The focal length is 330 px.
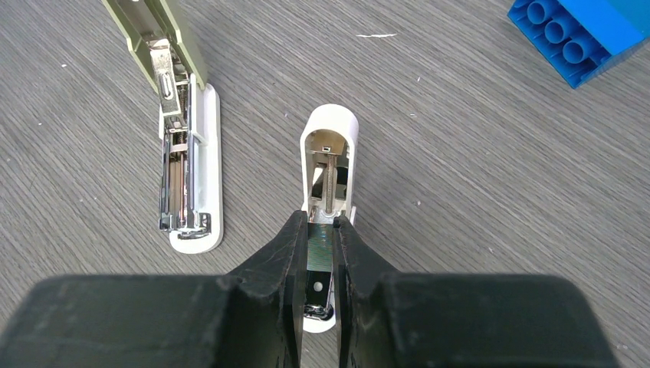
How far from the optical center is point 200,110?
0.623ft

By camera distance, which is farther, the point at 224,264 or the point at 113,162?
the point at 113,162

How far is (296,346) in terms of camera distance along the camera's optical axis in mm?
90

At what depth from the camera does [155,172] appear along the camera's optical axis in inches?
8.11

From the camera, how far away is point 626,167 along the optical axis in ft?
0.596

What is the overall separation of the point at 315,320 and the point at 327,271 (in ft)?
0.109

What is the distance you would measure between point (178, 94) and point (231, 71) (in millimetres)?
53

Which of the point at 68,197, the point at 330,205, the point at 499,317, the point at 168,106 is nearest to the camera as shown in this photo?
the point at 499,317

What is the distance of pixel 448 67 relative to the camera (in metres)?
0.207

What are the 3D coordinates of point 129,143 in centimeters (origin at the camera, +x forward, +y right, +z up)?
(21.3, -12.8, 2.7)

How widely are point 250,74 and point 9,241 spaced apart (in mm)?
182

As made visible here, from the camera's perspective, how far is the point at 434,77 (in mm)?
206

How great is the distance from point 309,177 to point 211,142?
85 millimetres

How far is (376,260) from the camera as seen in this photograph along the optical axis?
0.093 m

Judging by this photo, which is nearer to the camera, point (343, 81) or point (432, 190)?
point (432, 190)

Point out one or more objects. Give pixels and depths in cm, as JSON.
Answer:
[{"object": "stapler", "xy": [208, 153], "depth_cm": 19.4}]

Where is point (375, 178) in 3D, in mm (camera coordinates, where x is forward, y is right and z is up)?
(192, 28, 4)

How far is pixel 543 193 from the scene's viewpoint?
0.597ft
